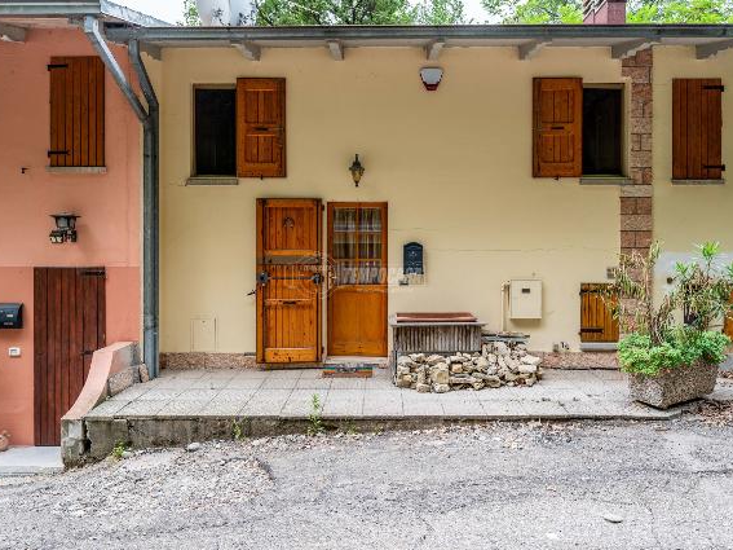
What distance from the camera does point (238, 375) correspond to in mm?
7504

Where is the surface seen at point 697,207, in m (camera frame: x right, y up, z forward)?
(4.42, 0.90, 7.78)

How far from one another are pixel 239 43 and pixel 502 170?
12.2ft

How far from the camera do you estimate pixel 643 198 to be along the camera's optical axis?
777 centimetres

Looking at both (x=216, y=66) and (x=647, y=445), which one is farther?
(x=216, y=66)

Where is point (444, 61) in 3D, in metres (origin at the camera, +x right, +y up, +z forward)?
(1.04, 2.86, 7.74)

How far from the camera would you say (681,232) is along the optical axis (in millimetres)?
7790

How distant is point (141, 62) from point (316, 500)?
18.2 ft

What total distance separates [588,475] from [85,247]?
6.39 m

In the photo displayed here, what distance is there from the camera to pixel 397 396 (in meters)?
6.55

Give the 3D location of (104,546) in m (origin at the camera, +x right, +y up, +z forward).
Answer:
(-1.78, -1.84, 3.87)

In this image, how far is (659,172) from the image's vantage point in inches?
306

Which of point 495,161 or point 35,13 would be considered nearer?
point 35,13

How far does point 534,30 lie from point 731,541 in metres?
5.48

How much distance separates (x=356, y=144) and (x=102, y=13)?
3.33 metres

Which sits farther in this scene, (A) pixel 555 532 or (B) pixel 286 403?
(B) pixel 286 403

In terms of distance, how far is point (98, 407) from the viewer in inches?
241

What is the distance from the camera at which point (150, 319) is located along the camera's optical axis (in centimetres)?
745

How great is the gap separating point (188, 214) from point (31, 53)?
282 centimetres

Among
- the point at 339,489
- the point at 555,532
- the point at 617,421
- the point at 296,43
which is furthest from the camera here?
the point at 296,43

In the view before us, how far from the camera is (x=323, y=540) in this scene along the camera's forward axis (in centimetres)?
385

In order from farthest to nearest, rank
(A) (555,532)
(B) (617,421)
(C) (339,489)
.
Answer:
(B) (617,421) → (C) (339,489) → (A) (555,532)

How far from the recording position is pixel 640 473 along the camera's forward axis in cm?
477
